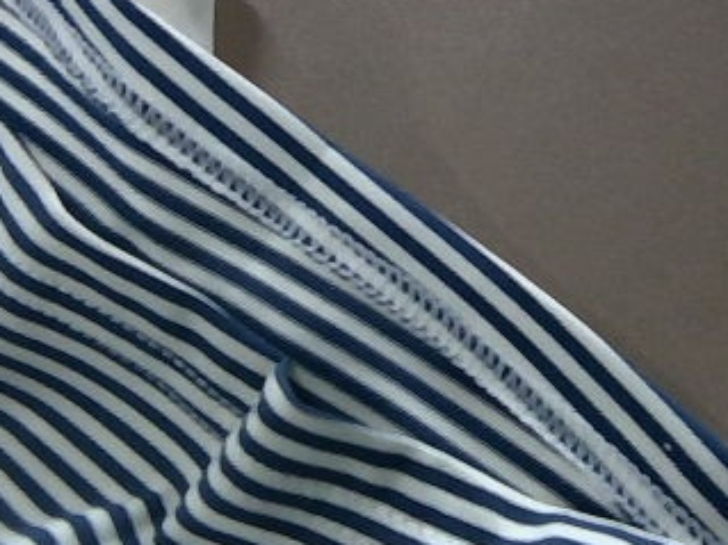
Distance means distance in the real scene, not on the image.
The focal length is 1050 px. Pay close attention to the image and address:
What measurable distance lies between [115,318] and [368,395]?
0.051 metres

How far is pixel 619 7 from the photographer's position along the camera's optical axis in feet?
0.658

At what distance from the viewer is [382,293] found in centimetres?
19.8

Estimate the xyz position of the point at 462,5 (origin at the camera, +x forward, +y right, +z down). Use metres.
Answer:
(0.210, 0.020, -0.054)

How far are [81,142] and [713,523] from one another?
0.137 meters

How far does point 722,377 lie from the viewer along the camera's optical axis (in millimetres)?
183

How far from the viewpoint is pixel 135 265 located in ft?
0.665

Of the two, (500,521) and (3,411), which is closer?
(500,521)

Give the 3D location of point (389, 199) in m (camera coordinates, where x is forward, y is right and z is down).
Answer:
(0.199, 0.005, -0.014)

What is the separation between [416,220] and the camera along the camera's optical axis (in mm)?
198

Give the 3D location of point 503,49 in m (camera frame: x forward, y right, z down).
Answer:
(0.205, 0.028, -0.044)

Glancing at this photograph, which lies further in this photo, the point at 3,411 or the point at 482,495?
the point at 3,411

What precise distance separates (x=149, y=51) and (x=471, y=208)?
68 millimetres

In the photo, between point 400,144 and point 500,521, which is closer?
point 500,521

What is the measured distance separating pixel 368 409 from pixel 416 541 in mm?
25

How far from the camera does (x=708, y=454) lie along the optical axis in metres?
0.177

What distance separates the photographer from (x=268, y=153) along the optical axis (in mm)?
201

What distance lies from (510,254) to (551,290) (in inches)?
0.41

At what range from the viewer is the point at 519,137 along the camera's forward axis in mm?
201

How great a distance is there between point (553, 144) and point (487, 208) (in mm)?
18

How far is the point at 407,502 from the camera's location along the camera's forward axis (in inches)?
7.45
